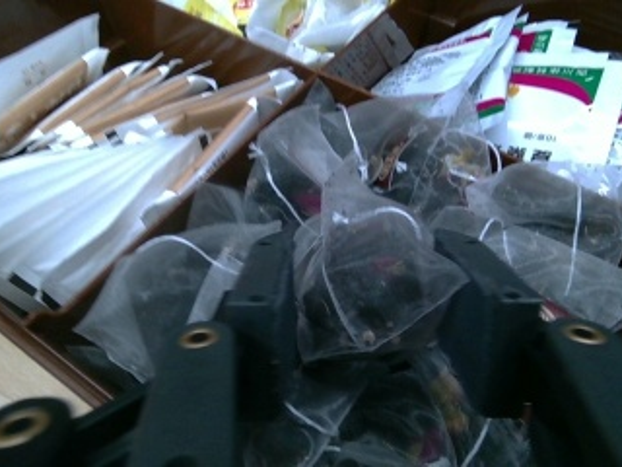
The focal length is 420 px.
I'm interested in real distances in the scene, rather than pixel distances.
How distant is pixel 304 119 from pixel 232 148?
0.086ft

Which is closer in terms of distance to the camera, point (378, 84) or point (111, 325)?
point (111, 325)

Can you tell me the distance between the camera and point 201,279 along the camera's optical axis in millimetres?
113

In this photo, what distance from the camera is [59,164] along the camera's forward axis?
0.133 metres

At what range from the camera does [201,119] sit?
14.8 cm

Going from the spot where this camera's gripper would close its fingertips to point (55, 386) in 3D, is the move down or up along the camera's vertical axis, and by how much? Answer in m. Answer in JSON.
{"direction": "down", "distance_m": 0.046}

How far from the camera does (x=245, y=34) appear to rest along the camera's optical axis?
19.8cm

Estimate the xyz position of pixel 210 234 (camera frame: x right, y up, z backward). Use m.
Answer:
(-0.028, 0.000, -0.121)

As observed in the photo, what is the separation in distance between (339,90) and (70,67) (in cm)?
11.4

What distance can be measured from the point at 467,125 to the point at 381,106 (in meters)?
0.032

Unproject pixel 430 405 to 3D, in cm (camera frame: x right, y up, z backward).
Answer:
(2.7, -3.9, -9.5)

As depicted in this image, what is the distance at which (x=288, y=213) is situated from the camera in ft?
0.444

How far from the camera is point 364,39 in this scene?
188 mm

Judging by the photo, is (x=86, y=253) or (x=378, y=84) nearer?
(x=86, y=253)

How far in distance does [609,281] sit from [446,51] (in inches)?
5.15

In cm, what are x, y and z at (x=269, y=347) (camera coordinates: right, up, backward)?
(-0.7, -1.9, -7.0)

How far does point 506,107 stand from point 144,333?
157mm

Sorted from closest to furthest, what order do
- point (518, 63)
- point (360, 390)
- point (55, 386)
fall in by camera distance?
point (360, 390), point (55, 386), point (518, 63)

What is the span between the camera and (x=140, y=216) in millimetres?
127

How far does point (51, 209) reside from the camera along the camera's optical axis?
5.00 inches

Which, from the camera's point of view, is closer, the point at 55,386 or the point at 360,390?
the point at 360,390

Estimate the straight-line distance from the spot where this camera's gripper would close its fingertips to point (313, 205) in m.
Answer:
0.028

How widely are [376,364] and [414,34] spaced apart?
0.661 feet

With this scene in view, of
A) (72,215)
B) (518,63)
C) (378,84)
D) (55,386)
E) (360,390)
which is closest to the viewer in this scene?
(360,390)

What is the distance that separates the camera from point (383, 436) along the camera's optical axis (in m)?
0.103

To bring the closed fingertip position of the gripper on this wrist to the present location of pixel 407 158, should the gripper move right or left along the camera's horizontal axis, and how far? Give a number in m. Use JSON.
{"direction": "right", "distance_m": 0.019}

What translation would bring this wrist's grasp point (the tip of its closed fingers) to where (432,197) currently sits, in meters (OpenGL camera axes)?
(0.026, 0.018, -0.024)
